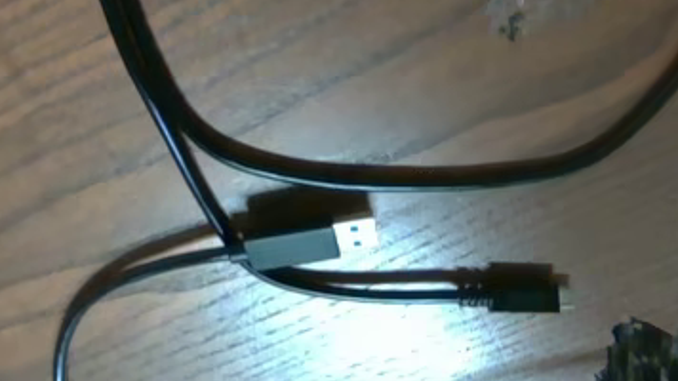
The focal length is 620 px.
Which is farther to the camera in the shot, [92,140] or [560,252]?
[560,252]

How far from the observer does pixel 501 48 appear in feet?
0.58

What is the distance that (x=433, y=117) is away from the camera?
18.4 cm

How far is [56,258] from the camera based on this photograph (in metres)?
0.20

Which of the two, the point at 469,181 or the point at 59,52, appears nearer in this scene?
the point at 59,52

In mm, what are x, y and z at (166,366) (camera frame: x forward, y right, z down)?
(217, -61, 63)

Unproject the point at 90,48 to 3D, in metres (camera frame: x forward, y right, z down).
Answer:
(0.172, -0.072, -0.041)

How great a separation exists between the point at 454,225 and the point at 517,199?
2.1 cm

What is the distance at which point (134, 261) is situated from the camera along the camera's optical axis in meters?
0.20

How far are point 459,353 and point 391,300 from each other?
34 millimetres

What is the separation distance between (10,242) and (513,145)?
0.534 ft

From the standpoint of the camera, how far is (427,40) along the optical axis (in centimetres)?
17.6

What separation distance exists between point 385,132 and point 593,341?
104mm

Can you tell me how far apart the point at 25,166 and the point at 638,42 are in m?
0.18

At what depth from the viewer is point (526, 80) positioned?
0.18 meters

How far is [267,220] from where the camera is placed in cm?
19.5

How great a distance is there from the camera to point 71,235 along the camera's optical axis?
195 millimetres

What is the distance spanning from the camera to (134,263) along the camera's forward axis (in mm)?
200

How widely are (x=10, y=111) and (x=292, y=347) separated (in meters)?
0.12

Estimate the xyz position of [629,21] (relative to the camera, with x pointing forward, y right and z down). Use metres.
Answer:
(0.176, 0.080, -0.047)
